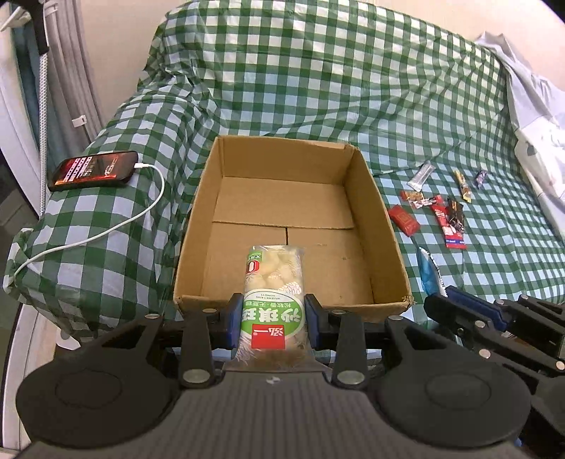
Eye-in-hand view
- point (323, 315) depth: 11.0 centimeters
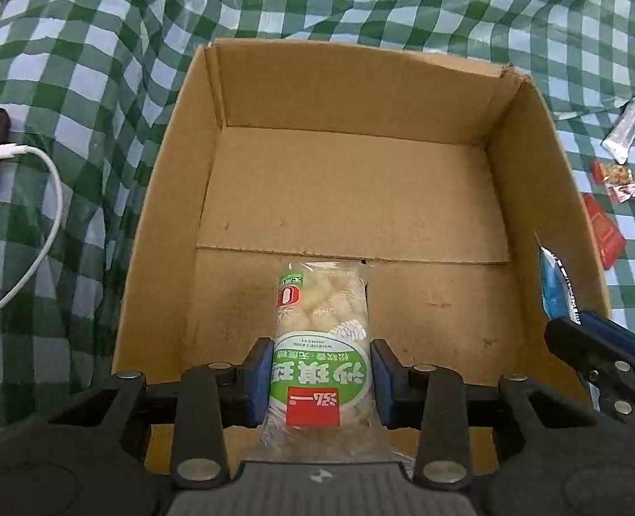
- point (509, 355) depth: 29.5 centimeters
